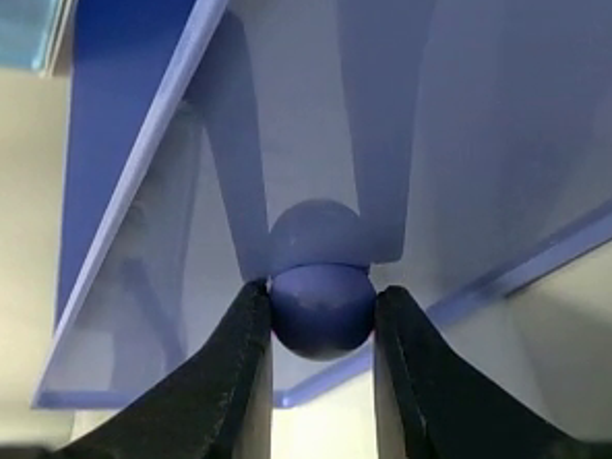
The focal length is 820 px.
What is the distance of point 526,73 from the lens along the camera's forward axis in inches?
3.66

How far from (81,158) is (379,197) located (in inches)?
6.11

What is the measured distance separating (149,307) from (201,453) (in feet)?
0.25

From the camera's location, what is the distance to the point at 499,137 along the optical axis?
4.16 inches

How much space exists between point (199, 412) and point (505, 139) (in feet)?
0.17

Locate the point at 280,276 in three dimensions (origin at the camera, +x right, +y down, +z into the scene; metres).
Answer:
(-0.004, 0.008, 0.141)

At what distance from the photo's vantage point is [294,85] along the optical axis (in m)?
0.09

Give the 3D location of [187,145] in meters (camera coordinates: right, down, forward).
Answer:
(-0.015, -0.011, 0.105)

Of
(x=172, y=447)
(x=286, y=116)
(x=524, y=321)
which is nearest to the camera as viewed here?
(x=172, y=447)

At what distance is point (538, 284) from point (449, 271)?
16 millimetres

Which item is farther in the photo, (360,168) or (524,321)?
(524,321)

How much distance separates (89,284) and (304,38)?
2.80 inches

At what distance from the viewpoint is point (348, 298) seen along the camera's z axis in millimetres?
136

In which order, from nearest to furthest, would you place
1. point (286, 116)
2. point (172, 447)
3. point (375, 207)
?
point (172, 447) → point (286, 116) → point (375, 207)

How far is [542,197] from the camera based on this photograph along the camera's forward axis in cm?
12.1

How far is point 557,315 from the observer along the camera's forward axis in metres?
0.14

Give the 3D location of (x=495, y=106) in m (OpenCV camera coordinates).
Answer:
(0.023, -0.015, 0.099)

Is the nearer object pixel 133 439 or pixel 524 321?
pixel 133 439

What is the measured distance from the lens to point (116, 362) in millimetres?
179

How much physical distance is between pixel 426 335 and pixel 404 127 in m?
0.03

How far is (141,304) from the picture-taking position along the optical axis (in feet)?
0.49

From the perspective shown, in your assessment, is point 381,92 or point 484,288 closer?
point 381,92

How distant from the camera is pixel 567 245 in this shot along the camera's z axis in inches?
5.36
